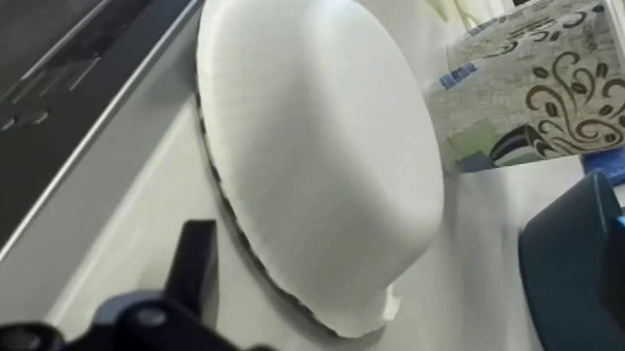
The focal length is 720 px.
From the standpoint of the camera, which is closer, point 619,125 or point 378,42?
point 378,42

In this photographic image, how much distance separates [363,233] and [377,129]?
3.8 cm

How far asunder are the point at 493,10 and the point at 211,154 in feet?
1.793

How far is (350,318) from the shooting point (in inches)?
10.42

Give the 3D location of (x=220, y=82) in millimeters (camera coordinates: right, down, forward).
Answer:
(-30, -30, 232)

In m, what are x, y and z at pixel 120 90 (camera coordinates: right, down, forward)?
(-0.073, -0.033, 0.269)

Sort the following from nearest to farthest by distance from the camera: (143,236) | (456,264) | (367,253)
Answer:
(143,236) → (367,253) → (456,264)

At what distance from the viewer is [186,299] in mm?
125

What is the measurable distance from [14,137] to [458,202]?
0.894ft

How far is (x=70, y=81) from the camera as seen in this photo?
0.294m

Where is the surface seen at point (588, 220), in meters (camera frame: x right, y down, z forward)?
(0.191, 0.031, 0.509)

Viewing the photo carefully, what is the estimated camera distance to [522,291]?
0.526 m

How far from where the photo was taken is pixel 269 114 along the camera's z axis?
8.98 inches

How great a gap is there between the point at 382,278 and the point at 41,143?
0.429ft

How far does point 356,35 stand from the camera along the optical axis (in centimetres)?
26.5

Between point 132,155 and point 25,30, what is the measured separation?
3.743 ft

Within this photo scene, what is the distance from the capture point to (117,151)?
220mm

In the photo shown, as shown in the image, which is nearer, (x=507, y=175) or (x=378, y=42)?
(x=378, y=42)

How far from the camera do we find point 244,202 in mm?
226

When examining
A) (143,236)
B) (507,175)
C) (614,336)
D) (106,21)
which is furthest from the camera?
(507,175)

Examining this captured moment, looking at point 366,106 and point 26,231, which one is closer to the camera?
point 26,231

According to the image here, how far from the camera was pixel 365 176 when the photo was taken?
236 mm

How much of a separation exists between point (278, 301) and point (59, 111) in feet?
0.371
